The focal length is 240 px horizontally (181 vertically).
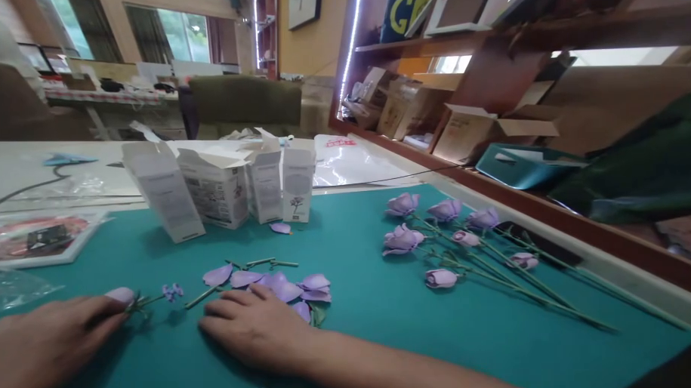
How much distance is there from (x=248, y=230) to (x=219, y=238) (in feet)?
0.201

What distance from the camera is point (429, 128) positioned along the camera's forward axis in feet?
3.548

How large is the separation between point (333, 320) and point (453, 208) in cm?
42.2

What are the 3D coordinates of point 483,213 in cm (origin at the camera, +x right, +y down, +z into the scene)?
(31.0, 6.0, 57.0)

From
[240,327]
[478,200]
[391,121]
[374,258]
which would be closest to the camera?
[240,327]

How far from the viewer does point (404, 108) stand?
3.284ft

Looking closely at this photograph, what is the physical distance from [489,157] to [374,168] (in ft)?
1.229

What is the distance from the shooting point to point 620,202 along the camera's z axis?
523mm

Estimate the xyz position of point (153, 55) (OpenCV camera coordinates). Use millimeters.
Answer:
(-4309, -4117, 5236)

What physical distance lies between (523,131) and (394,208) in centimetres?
50.2

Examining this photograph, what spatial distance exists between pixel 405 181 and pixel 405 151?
0.229 meters

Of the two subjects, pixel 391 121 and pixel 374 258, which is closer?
pixel 374 258

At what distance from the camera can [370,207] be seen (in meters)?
0.664

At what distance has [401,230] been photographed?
436 mm

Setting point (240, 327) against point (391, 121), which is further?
point (391, 121)

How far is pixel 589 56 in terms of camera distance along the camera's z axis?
2186 mm

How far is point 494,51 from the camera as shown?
0.678 metres

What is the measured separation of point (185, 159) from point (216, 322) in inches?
12.40

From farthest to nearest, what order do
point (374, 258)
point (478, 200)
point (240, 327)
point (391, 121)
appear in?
1. point (391, 121)
2. point (478, 200)
3. point (374, 258)
4. point (240, 327)

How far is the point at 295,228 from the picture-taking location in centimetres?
50.4

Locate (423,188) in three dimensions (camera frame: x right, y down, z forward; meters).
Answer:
(0.270, -0.023, 0.872)

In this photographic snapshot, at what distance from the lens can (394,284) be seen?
38.8 centimetres
